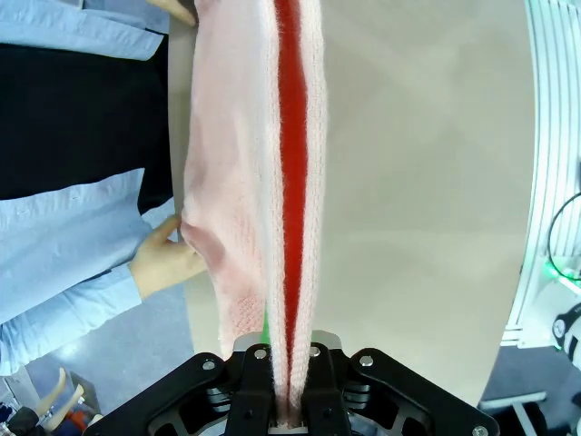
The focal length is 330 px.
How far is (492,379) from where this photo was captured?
1506mm

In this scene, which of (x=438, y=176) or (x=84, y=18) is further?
(x=438, y=176)

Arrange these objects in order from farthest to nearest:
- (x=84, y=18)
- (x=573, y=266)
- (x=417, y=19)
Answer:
(x=573, y=266) → (x=417, y=19) → (x=84, y=18)

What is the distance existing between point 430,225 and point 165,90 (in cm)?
47.5

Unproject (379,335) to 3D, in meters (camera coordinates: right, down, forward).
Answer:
(0.155, 0.194, 0.533)

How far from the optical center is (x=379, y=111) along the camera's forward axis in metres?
0.444

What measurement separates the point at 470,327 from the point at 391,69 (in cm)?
44.7

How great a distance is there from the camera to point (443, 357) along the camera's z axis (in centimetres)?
52.5

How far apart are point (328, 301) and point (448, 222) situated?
23.1 centimetres

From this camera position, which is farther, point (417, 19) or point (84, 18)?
point (417, 19)

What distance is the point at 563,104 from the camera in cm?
49.2

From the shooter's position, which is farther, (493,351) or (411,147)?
(493,351)

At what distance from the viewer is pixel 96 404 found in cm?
210.2

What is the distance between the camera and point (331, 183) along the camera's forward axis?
1.581ft

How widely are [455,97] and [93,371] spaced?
2.644 meters

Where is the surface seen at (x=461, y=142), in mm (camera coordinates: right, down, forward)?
(254, -120, 432)

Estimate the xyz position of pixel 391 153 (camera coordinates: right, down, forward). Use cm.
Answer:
(14.8, -10.1, 45.6)

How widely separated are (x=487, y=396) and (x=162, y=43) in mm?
2224

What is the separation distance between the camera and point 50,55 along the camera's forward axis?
0.285m

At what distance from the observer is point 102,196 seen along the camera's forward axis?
41.9cm

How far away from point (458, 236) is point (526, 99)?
0.249 metres

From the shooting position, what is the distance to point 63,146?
1.106 ft

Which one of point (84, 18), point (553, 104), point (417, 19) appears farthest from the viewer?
point (553, 104)
